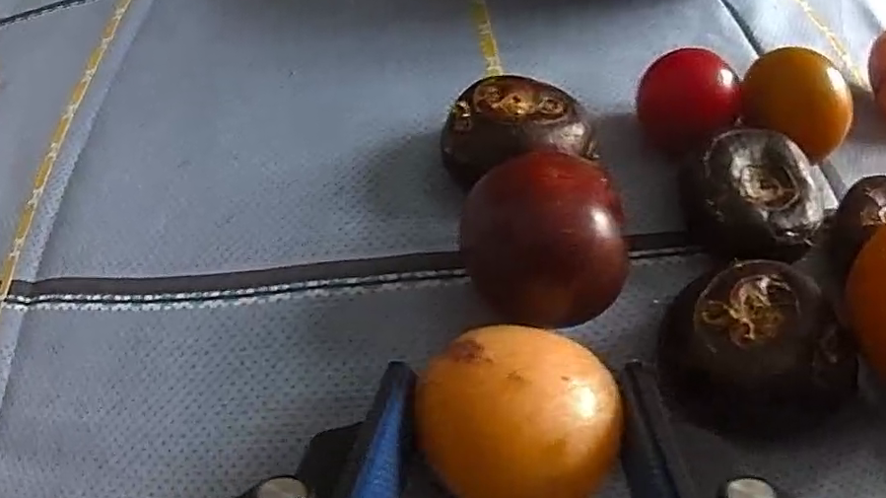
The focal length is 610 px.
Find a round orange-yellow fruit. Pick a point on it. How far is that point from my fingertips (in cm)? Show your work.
Where the fingertips would meet: at (512, 389), depth ≈ 13.1 cm
Round orange-yellow fruit: at (513, 410), depth ≈ 9.9 cm
Ahead = object depth − fingertip depth = 9.9 − 13.1 = -3.2 cm
Right of the fingertips ≈ 0.0 cm
Down from the fingertips ≈ -0.5 cm
Total distance = √(ahead² + right² + down²) = √((-3.2)² + 0.0² + (-0.5)²) = 3.2 cm
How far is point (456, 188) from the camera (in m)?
0.168
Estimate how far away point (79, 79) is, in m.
0.188
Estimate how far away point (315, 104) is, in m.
0.185
